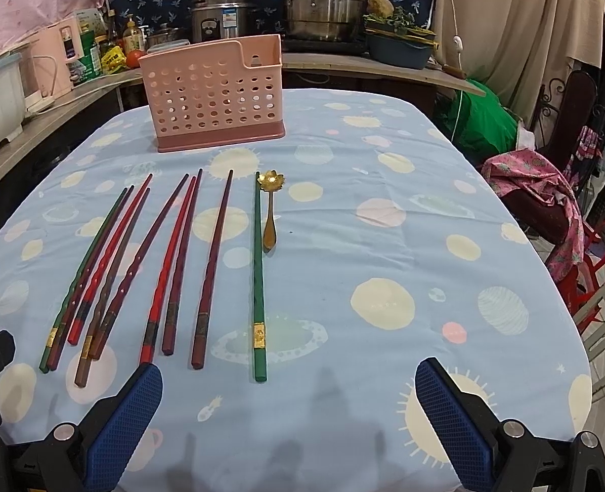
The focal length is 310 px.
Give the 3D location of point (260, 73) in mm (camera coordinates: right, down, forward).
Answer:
(-51, -222, 354)

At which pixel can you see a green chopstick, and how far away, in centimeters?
(258, 282), 22.8 centimeters

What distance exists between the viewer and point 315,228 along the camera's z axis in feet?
0.911

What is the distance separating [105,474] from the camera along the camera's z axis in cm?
5.4

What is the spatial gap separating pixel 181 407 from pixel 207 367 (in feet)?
0.104

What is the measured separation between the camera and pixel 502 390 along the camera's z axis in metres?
0.164

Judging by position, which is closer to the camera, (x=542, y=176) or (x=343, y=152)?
(x=343, y=152)

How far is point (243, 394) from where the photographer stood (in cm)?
16.8

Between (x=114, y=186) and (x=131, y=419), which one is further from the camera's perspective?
(x=114, y=186)

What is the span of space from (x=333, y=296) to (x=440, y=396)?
0.450 feet

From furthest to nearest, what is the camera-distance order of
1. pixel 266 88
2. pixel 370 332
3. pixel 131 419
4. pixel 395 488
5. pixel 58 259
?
pixel 266 88 → pixel 58 259 → pixel 370 332 → pixel 395 488 → pixel 131 419

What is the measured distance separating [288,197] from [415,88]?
32.78 inches

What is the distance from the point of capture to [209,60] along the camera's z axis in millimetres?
328

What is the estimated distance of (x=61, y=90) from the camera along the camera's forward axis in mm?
627

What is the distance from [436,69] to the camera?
0.949 m

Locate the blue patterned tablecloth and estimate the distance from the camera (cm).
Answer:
(389, 220), 28.6 cm

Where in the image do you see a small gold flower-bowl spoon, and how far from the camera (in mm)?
(270,210), 294 mm

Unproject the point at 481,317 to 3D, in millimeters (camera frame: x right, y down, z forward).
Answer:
(139, 51, 208)

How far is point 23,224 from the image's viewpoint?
0.297 meters

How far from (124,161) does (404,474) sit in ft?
1.565

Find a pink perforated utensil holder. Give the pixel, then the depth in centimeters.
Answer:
(213, 94), 36.4 centimeters
